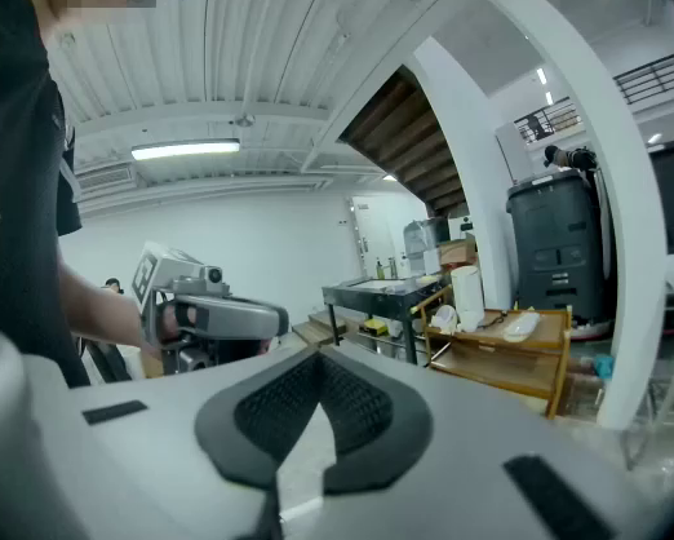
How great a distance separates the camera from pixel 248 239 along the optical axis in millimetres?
3077

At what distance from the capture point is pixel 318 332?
2.788 meters

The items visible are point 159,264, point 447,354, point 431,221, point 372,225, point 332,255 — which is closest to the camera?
point 159,264

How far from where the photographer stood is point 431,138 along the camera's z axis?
80.67 inches

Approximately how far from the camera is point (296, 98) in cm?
166.8

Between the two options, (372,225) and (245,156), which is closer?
(245,156)

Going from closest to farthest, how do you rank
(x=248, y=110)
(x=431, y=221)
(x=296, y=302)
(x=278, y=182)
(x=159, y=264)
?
(x=159, y=264), (x=248, y=110), (x=431, y=221), (x=278, y=182), (x=296, y=302)

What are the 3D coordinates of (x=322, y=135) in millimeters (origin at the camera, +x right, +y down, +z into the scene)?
(-171, -1719, 2158)

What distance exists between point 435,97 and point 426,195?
6.994ft

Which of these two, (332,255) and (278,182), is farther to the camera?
(332,255)

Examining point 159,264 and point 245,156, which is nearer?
point 159,264

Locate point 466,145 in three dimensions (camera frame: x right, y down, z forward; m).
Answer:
(0.961, -0.882, 1.125)

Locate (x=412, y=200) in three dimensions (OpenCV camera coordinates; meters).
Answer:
(1.999, -1.784, 4.784)

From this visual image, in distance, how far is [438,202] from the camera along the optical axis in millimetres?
3139

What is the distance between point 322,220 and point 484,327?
332.5 cm

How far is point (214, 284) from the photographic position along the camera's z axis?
0.208 m

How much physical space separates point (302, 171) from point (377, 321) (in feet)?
8.246

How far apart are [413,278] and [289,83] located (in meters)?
2.167

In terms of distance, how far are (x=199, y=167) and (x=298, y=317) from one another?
2.997 m

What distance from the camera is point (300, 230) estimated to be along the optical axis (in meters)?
3.500

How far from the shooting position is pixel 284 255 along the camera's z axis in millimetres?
3335

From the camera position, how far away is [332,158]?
2986mm

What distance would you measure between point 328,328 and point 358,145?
105.80 inches
